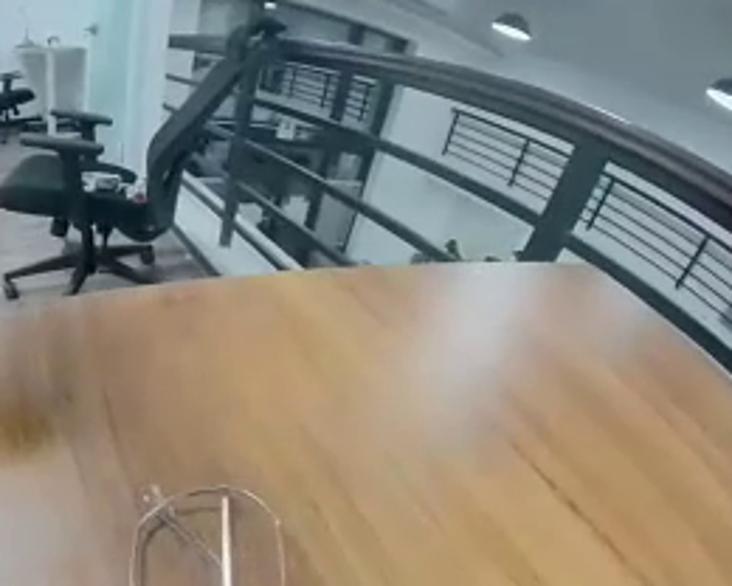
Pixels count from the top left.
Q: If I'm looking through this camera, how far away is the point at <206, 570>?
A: 0.107 metres
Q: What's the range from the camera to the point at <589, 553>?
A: 0.168 metres
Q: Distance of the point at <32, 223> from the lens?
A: 1.920 metres
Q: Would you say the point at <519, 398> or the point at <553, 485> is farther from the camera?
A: the point at <519, 398>
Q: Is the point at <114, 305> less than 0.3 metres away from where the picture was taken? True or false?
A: true
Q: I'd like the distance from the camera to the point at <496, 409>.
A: 0.239 metres
